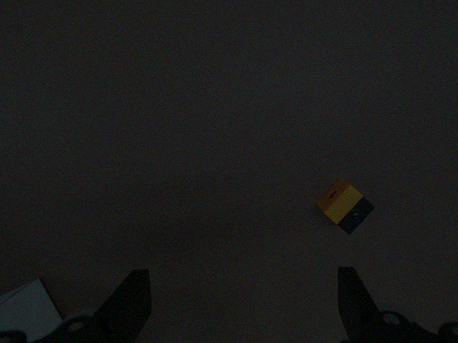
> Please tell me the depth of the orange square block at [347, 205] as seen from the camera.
~22.7 in.
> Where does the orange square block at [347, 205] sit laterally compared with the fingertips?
6.4 in right.
